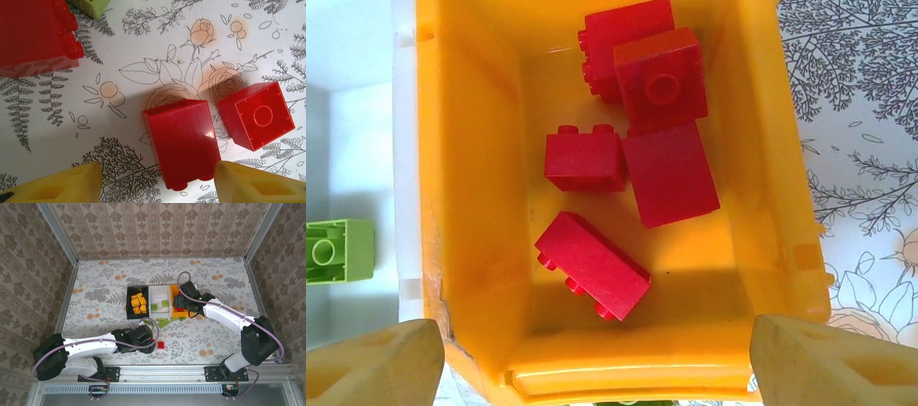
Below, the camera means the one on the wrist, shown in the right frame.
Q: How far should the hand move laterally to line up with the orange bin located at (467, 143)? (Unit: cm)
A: Left by 4.7 centimetres.
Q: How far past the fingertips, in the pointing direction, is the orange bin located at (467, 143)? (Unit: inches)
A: 2.9 inches.
